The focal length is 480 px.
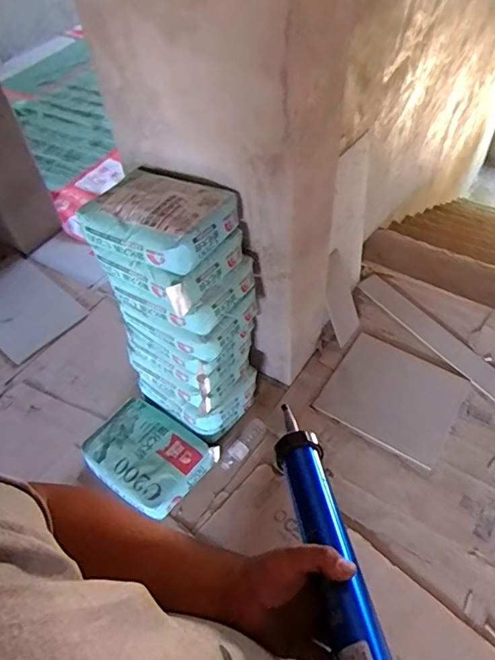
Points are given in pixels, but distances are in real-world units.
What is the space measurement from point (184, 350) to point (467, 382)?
1.164m

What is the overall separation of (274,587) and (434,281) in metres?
2.270

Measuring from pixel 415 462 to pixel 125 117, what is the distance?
4.980 feet

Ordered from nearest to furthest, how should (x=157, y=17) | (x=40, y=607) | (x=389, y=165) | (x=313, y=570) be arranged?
(x=40, y=607)
(x=313, y=570)
(x=157, y=17)
(x=389, y=165)

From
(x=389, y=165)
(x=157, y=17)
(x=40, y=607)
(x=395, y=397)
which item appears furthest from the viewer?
(x=389, y=165)

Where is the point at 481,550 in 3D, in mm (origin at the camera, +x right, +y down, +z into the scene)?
(744, 699, 1539)

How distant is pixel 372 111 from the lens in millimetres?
1945

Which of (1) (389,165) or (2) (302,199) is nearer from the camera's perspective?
(2) (302,199)

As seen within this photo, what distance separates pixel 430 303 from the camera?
7.290 feet

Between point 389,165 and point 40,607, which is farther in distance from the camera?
point 389,165

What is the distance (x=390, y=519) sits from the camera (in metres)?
1.606

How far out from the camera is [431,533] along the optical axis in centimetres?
157.5

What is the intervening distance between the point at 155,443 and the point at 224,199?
920 millimetres

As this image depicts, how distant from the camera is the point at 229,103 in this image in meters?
1.219

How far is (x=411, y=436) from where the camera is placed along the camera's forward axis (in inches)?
71.86

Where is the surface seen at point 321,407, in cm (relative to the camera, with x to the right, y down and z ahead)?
(29.7, 31.1, 193.8)

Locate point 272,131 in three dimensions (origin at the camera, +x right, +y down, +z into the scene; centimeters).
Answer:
(6.1, -49.2, 119.9)

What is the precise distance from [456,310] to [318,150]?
1257mm

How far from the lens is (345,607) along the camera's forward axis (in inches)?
18.31

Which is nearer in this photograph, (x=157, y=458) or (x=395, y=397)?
(x=157, y=458)

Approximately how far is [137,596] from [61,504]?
0.159 metres

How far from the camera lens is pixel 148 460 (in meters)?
1.725

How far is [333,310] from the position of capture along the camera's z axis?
212.8cm
